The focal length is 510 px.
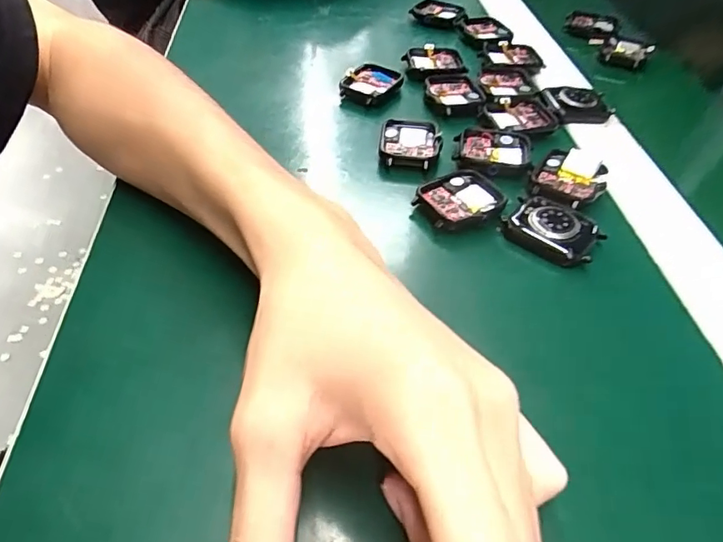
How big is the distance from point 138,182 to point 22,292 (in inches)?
45.13

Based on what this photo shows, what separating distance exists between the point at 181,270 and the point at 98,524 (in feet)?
0.397

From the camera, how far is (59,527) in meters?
0.169

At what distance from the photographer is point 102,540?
6.61 inches

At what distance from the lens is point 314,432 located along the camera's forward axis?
159 mm

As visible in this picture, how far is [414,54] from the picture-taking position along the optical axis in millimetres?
411

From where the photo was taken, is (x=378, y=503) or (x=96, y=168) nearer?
(x=378, y=503)

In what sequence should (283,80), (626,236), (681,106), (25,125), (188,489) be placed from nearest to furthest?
(188,489) < (626,236) < (283,80) < (681,106) < (25,125)

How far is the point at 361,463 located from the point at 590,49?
1.465ft

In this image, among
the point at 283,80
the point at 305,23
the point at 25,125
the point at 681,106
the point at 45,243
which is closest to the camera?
the point at 283,80

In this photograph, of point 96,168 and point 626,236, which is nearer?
point 626,236

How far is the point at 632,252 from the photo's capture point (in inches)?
11.15

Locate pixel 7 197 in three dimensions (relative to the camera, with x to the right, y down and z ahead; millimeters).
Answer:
(-1021, -211, 1382)

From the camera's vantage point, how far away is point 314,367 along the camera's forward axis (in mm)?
160

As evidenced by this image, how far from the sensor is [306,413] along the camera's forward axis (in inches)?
6.26

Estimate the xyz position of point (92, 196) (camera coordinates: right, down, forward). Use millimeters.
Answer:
(-788, -217, 1425)

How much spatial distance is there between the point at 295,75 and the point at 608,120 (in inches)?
9.02

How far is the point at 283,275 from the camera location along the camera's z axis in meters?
0.188

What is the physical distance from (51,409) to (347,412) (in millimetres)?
129

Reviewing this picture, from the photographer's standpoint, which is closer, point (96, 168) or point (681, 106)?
point (681, 106)

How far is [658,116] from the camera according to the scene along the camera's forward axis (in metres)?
0.805

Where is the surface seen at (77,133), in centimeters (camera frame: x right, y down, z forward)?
(-17.4, -8.4, 29.6)

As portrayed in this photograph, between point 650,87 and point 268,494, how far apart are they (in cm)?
83.4
